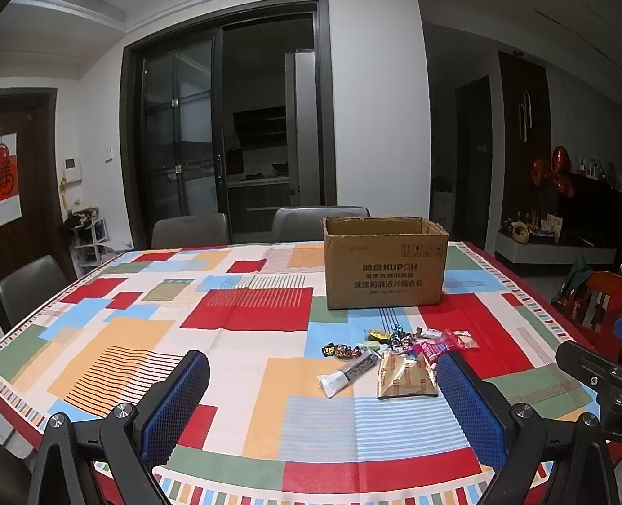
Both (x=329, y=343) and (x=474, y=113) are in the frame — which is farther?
(x=474, y=113)

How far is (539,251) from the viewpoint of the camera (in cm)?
195.8

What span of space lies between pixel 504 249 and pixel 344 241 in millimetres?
2503

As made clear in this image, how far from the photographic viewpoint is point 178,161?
1.762 m

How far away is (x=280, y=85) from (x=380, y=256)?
11.948 feet

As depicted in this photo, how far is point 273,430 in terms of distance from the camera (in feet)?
0.892

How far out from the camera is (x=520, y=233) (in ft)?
6.491

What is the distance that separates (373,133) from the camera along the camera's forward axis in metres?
1.516

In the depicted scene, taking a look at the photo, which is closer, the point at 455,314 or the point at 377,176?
the point at 455,314

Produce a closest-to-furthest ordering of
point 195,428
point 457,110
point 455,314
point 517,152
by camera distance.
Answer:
point 195,428, point 455,314, point 517,152, point 457,110

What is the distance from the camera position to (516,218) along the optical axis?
7.376ft

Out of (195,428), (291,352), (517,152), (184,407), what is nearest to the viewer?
(184,407)

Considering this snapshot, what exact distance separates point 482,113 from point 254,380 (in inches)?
133.84

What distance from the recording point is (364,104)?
57.38 inches

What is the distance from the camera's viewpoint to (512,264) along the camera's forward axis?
218.2cm

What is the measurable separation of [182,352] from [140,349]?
9.5 centimetres

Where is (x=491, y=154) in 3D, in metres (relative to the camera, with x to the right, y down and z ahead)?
(1.921, -1.099, 2.381)

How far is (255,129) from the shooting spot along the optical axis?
3675mm

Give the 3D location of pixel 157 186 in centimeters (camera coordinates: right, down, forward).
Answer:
(-116.9, -52.1, 183.0)

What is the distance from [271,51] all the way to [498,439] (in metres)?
4.135

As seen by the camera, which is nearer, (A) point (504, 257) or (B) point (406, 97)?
(B) point (406, 97)

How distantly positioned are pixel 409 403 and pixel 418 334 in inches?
5.89

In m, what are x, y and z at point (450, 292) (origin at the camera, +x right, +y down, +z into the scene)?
(0.313, 0.086, 0.560)
